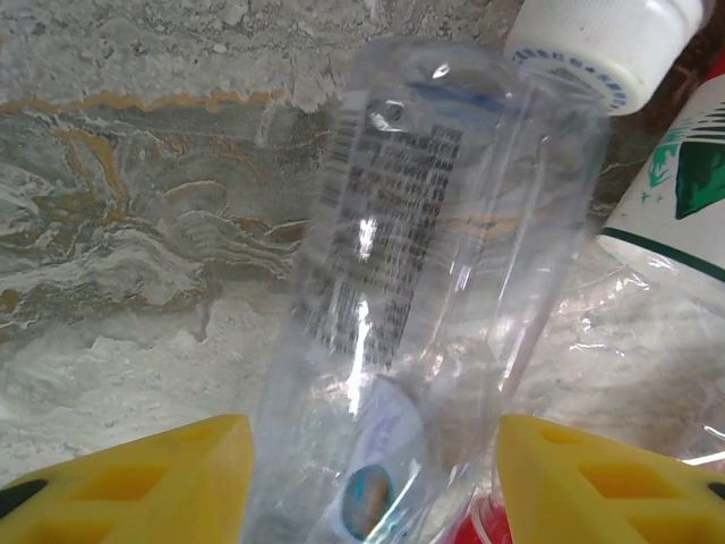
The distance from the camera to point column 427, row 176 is 12 cm.
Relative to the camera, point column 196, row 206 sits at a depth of 12 cm.
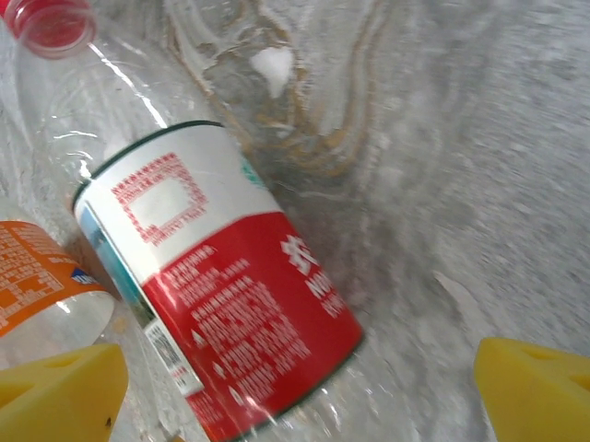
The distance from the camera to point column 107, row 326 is 19 cm.
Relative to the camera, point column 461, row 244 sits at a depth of 14 cm.
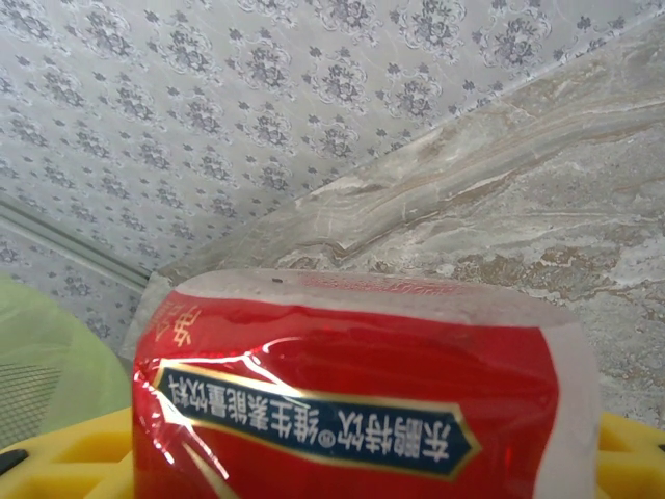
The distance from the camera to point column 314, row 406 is 4 cm.
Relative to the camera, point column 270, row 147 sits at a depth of 55 cm.
